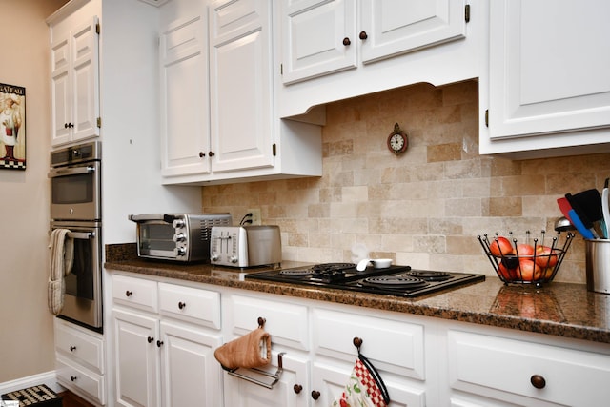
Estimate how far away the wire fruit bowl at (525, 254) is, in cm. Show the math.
Opposite edges: (477, 238), (574, 235)
Physical size ≈ 33.2 cm
Apparent size = √((574 − 477)² + (238 − 235)²) = 97 px
Focal length ≈ 460 px
Distance from the camera = focal length × physical size / apparent size = 460 × 33.2 / 97 = 157.4 cm
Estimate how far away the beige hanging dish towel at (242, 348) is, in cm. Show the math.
Opposite edges: (216, 360), (270, 335)
Physical size ≈ 23.1 cm
Apparent size = √((270 − 216)² + (360 − 335)²) = 60 px
Distance from the camera = focal length × physical size / apparent size = 460 × 23.1 / 60 = 177.1 cm
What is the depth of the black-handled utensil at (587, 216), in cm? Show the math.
Opposite edges: (570, 193), (595, 238)
Physical size ≈ 16.2 cm
Apparent size = √((595 − 570)² + (238 − 193)²) = 51 px
Distance from the camera = focal length × physical size / apparent size = 460 × 16.2 / 51 = 146.1 cm
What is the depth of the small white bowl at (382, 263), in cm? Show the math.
Opposite edges: (371, 262), (392, 261)
Physical size ≈ 9.2 cm
Apparent size = √((392 − 371)² + (262 − 261)²) = 21 px
Distance from the camera = focal length × physical size / apparent size = 460 × 9.2 / 21 = 201.5 cm
